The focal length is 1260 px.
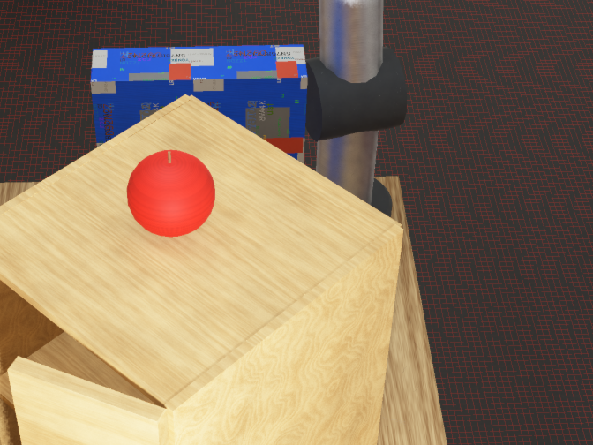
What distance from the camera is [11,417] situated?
115.1 cm

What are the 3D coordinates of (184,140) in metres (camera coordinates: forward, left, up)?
(1.079, 0.095, 0.070)

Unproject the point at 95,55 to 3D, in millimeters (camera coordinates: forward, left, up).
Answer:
(1238, 197, 164)

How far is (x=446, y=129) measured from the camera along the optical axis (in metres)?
2.945

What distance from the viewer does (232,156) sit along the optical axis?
106.6cm

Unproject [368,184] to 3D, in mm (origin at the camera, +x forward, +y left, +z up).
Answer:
(1467, -84, 44)

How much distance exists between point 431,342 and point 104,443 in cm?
161.2

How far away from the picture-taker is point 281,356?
0.953 meters

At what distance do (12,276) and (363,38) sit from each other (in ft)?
1.730

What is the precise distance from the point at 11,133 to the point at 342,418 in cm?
194.6

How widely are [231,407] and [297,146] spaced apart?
41.4cm

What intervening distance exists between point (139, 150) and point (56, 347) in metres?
0.203

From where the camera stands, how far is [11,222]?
3.278 ft

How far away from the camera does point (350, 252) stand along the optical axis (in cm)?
98.7

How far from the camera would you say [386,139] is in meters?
2.913

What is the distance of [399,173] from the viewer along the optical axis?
2826mm

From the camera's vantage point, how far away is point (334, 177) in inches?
56.96
